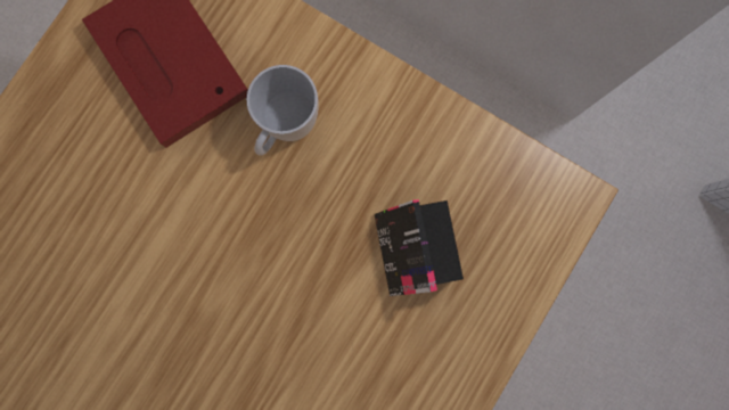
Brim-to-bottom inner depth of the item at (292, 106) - 3.0 inches
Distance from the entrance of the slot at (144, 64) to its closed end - 0.2 inches
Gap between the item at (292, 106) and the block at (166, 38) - 0.9 inches
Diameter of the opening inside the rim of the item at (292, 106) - 3.3 inches
